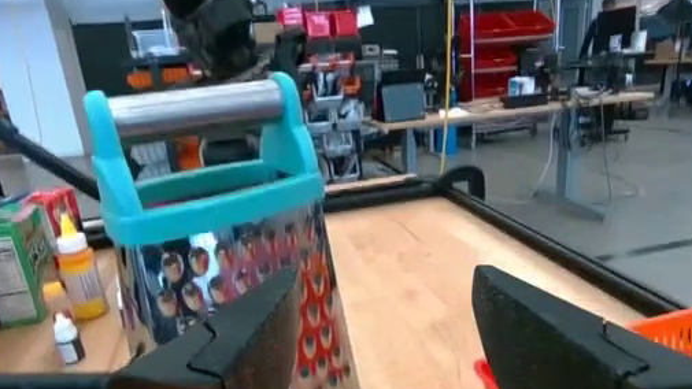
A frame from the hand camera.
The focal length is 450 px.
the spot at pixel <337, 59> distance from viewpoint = 230.1 centimetres
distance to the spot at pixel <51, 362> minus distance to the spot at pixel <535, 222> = -245.1 centimetres
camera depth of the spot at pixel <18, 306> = 47.3 centimetres
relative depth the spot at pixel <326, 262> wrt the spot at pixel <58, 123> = -458.6 centimetres
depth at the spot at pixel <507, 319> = 8.7 centimetres
